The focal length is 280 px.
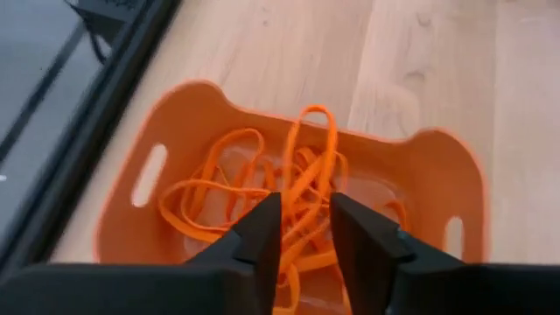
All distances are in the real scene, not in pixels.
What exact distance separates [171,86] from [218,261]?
185mm

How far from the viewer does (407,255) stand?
0.201ft

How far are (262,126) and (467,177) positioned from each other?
4.14 inches

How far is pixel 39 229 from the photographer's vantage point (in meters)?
0.163

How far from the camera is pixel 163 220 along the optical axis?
15.4 centimetres

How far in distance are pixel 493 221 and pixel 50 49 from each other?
1.764 m

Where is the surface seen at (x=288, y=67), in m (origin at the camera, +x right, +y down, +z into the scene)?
(0.004, -0.069, 0.211)

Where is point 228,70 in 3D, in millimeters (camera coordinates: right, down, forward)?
(-40, -68, 214)

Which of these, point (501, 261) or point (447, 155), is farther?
point (501, 261)

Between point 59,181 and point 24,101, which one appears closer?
point 59,181

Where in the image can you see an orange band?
(308, 185)

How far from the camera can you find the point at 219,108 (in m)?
0.157

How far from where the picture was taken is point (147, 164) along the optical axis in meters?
0.148

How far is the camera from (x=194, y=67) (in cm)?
21.6

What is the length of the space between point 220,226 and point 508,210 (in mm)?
168

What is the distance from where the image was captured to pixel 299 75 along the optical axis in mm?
208

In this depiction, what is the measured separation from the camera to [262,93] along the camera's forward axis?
20.5 cm

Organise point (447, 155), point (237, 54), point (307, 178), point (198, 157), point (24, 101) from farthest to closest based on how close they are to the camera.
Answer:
point (24, 101), point (237, 54), point (198, 157), point (307, 178), point (447, 155)
